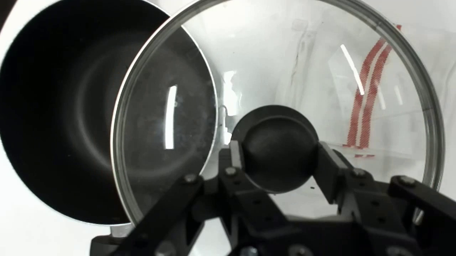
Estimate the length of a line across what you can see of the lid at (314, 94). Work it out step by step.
Physical size ≈ 24.6 cm
Edges: (113, 117), (430, 82)
Size in the image = √((430 - 113)² + (117 - 82)²) = 319 px
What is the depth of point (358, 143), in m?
0.32
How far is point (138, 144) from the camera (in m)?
0.23
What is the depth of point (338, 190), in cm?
13.2
